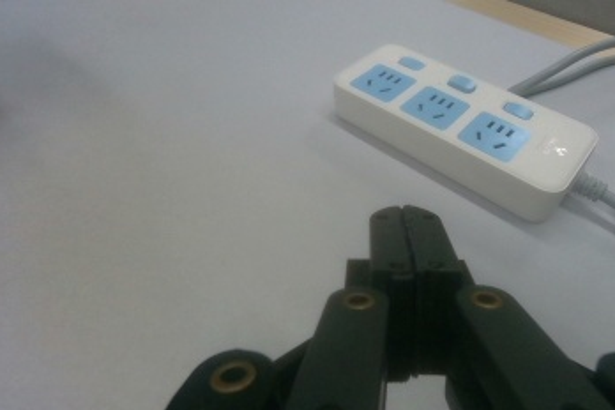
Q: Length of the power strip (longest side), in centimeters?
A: 16.5
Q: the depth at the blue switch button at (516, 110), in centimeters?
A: 24.5
